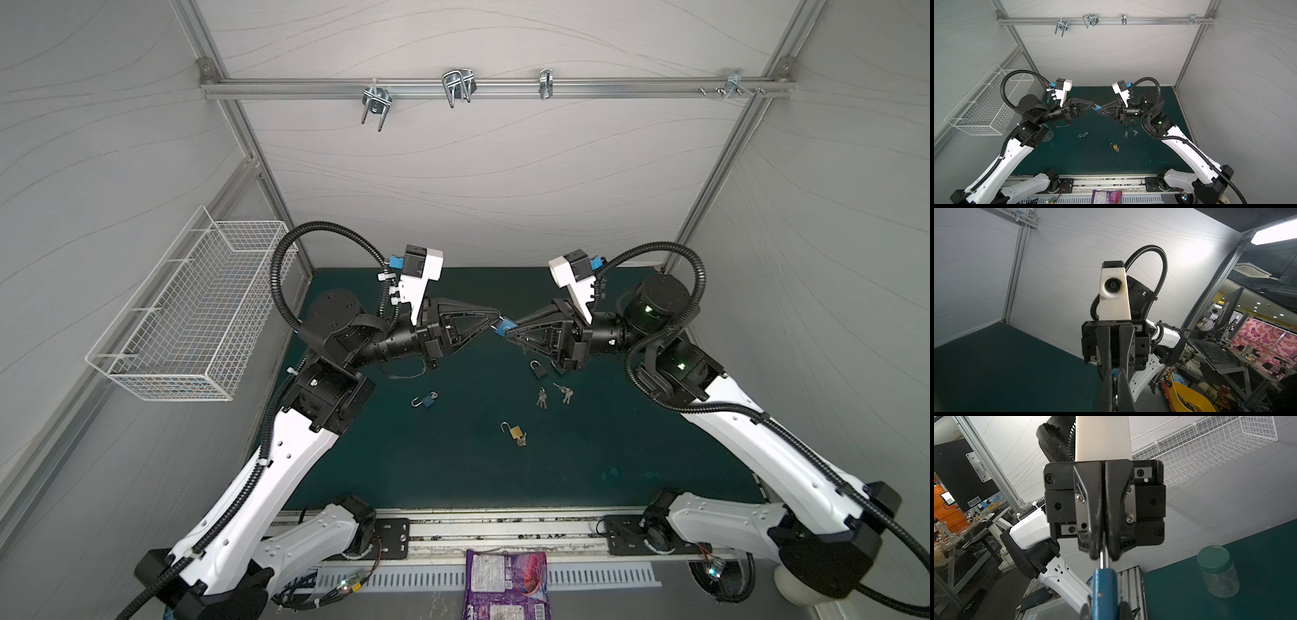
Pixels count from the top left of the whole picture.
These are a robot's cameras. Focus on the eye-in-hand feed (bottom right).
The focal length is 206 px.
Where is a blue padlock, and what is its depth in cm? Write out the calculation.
Location: (1106, 598)
Opposite edges: (1092, 591), (1117, 591)
Size in the image = 1117 - 1092 = 25 px
Physical size: about 1.1 cm
Distance from the camera = focal length * physical size / size in the image = 206 * 1.1 / 25 = 9.1 cm
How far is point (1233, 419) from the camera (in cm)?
58.6
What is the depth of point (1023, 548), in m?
0.446
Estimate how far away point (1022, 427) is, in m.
0.658
